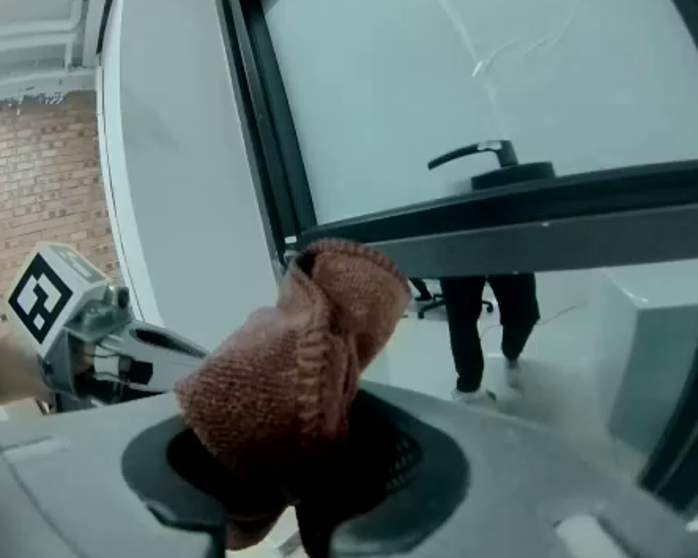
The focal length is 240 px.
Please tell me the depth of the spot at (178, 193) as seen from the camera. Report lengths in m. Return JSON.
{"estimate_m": 0.366}
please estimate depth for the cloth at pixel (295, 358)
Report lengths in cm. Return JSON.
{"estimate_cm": 7.1}
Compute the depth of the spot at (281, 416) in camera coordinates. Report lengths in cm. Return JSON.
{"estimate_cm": 6.6}
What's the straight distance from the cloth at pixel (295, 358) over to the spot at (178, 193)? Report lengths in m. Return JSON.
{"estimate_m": 0.468}
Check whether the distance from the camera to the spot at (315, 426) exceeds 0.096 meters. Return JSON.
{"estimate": false}
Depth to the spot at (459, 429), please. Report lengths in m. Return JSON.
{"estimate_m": 0.066}
